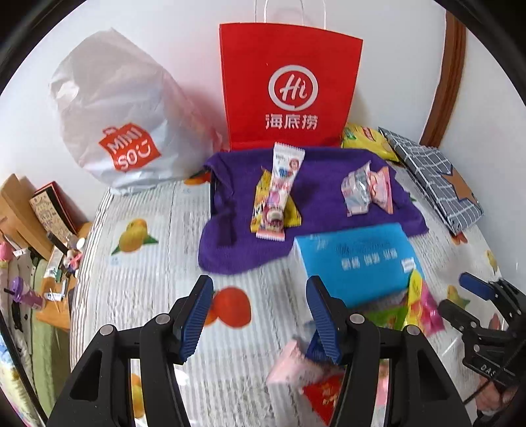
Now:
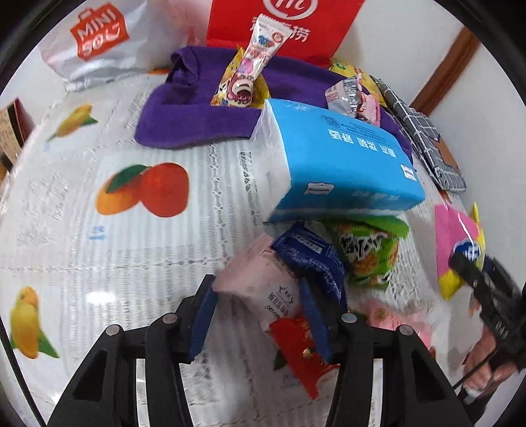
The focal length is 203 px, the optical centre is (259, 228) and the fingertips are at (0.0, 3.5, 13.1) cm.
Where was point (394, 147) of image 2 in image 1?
[396, 243]
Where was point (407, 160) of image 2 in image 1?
[409, 247]
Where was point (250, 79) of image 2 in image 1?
[279, 209]
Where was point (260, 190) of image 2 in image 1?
[298, 302]
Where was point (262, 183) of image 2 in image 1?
[299, 299]
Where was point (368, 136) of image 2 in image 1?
[373, 247]
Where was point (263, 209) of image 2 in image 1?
[301, 316]
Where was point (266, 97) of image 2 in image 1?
[293, 212]
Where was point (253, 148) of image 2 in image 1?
[291, 267]
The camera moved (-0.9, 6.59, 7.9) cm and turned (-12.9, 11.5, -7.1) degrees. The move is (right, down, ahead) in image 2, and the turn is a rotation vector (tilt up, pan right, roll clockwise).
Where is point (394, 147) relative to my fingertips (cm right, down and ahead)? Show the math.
Match in image 1: (396, 243)
Lens distortion: too large to triangulate
Estimated depth ~ 15.2 cm
Right of the camera ~ 13.0 cm
Down from the camera ~ -7.8 cm
From the fingertips = (right, down, depth) - fingertips = (13.0, -7.8, 15.2) - (0.0, 3.5, 13.1) = (13.0, -11.3, 2.1) cm
Is that point where the fingertips would close? no
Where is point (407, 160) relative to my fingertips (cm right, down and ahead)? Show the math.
Match in image 1: (409, 247)
Lens distortion: too large to triangulate
Estimated depth ~ 15.5 cm
Right of the camera ~ 14.9 cm
Down from the camera ~ -6.8 cm
From the fingertips = (right, down, depth) - fingertips = (14.9, -6.8, 15.5) - (0.0, 3.5, 13.1) = (14.9, -10.3, 2.4) cm
Is that point where the fingertips would close? no
